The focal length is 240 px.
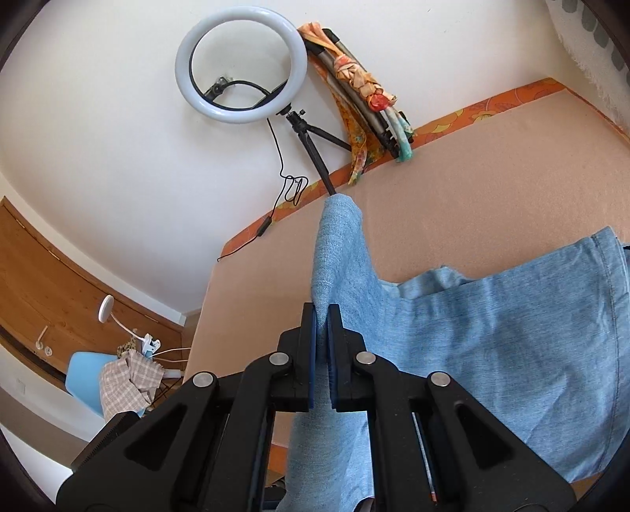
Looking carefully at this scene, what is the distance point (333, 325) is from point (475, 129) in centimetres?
48.4

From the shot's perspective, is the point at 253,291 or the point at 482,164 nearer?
the point at 482,164

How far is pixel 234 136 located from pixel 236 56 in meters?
0.210

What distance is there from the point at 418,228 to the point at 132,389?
1056 mm

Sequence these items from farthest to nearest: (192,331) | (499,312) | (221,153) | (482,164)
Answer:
(192,331)
(221,153)
(482,164)
(499,312)

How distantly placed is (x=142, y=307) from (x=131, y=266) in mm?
584

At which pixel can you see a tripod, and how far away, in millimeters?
(241,63), 380 millimeters

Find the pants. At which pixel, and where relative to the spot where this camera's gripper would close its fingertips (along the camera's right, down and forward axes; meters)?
(492, 347), offset (0.173, 0.060, 0.049)

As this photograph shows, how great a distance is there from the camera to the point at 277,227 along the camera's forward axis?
64.3 cm

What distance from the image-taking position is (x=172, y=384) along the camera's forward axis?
0.969 metres

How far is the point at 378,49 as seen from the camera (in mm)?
347

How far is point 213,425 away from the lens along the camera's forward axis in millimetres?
54

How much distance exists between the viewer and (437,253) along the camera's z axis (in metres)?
0.301

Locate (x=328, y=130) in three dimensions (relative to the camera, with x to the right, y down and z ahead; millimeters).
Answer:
(29, -272, 511)

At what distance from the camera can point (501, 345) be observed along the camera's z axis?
17.2 centimetres

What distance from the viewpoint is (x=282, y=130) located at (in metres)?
0.519

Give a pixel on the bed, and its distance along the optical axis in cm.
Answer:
[472,189], 30.9 cm

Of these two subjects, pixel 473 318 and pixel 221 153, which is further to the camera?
pixel 221 153

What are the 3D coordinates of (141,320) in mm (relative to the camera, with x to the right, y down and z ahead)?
(-1353, 554, 1460)

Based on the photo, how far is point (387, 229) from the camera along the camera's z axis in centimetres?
38.6
